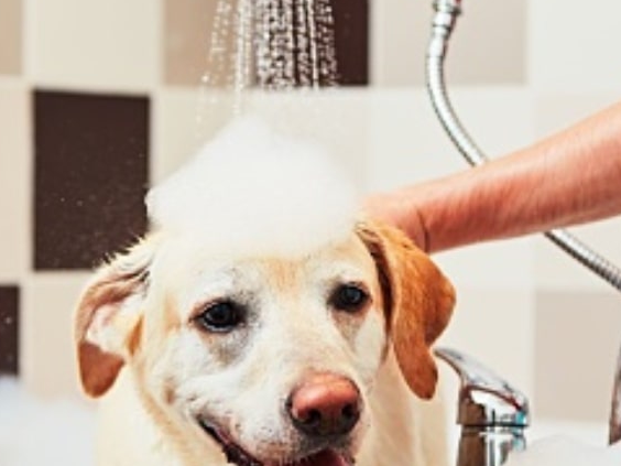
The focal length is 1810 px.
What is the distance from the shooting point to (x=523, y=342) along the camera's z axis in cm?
203

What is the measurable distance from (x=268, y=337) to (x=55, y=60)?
923 millimetres

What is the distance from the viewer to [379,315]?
115 cm

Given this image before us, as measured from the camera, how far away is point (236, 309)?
1114 mm

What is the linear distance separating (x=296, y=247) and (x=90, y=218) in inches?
17.8

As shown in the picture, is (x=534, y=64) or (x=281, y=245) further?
(x=534, y=64)

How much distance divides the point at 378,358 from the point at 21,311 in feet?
2.73

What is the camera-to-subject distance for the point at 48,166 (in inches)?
74.6

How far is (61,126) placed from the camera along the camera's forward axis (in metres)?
1.91

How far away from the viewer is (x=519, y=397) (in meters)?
1.29

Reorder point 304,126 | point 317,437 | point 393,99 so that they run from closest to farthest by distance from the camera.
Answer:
point 317,437
point 304,126
point 393,99

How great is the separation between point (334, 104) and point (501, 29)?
0.59 meters

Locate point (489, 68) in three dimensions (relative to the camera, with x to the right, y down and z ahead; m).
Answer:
(0.20, -0.18, 2.02)

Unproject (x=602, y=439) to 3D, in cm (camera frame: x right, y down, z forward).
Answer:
(30, 21, 188)

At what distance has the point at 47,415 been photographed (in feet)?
6.07

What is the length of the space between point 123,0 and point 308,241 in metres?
0.87

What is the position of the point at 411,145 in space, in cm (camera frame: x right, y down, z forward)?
(11, -10, 198)

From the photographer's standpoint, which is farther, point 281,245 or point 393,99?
point 393,99

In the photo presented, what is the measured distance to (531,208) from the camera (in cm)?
130

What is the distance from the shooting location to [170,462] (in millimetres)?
1193

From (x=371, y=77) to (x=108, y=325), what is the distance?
0.83 metres

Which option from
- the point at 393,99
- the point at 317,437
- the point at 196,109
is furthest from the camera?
the point at 393,99
